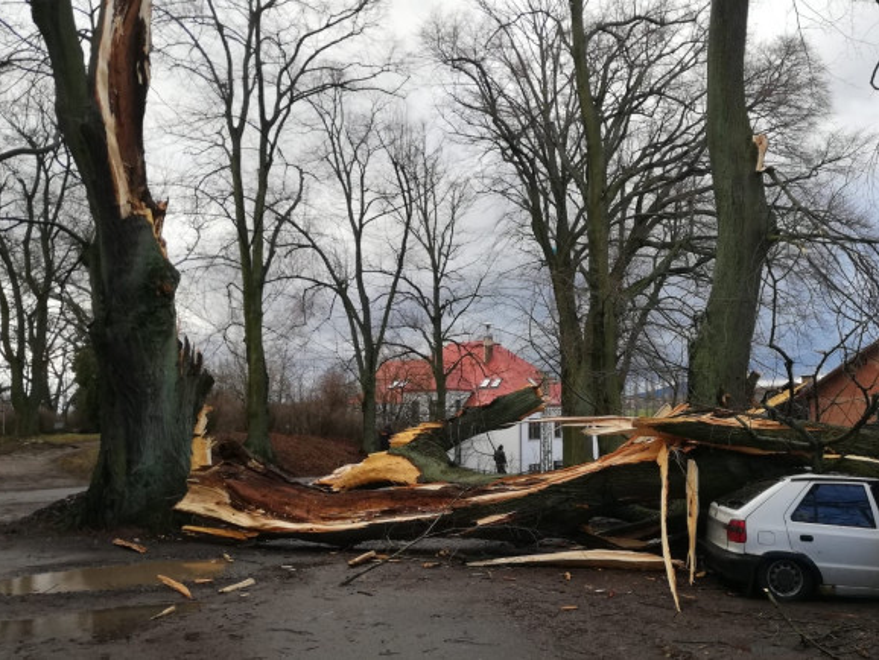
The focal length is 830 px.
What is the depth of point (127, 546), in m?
9.391
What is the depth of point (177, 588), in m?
7.533
